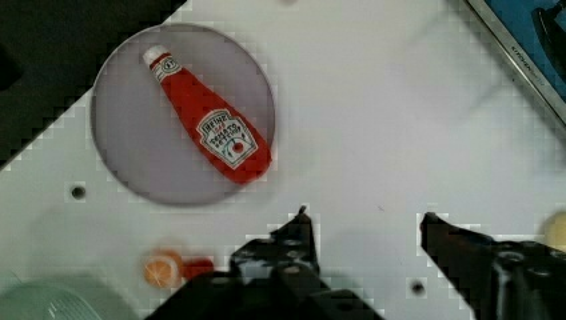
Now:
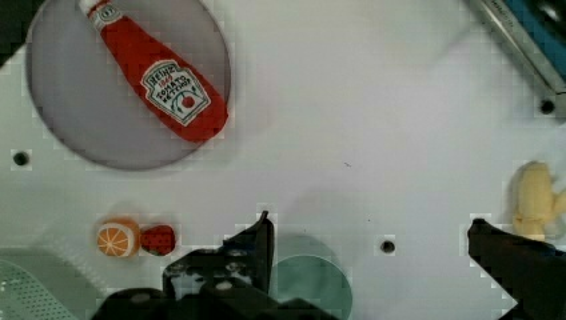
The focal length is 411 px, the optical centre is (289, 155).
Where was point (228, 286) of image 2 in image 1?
on the gripper
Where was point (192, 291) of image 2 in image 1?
on the gripper
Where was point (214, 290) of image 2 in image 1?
on the gripper
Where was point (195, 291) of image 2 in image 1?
on the gripper
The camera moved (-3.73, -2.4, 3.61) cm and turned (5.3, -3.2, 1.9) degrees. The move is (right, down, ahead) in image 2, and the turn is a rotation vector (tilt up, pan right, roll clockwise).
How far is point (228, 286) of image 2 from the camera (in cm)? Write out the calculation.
Match in image 1: it moves with the camera, so can't triangulate
Depth ≈ 9.9 cm
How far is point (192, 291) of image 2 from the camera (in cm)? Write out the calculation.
Match in image 1: it moves with the camera, so can't triangulate
Depth ≈ 9.9 cm
